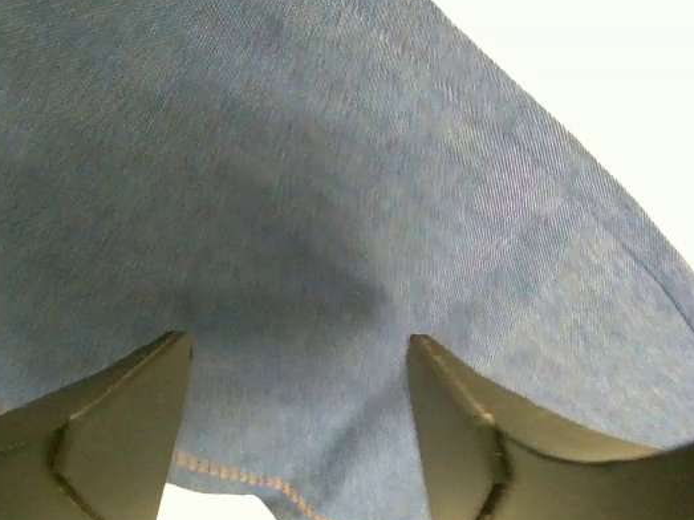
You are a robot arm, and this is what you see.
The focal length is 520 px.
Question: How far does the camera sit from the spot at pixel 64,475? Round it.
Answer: approximately 3 in

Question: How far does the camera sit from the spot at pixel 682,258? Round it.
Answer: approximately 8 in

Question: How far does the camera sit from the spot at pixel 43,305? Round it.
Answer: approximately 5 in

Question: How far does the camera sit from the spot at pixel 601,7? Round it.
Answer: approximately 5 in

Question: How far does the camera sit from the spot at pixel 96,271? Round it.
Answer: approximately 5 in

